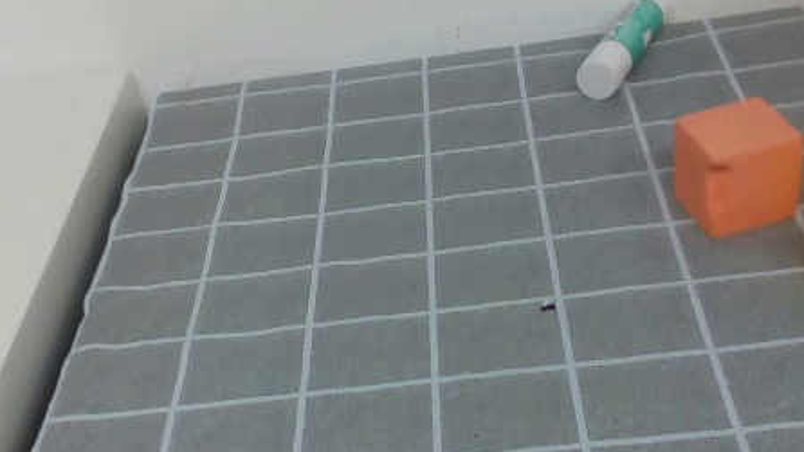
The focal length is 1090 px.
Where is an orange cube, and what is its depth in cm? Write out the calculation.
Position in the image: (736, 152)
Opposite edges: (674, 183), (802, 151)
Size in the image = √((802 − 674)² + (183 − 151)²) = 132 px
Real size ≈ 5.5 cm
Depth = focal length × real size ÷ size in the image = 1090 × 5.5 ÷ 132 = 45.4 cm
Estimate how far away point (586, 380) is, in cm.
40.3
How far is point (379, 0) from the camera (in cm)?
62.2
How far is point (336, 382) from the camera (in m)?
0.427
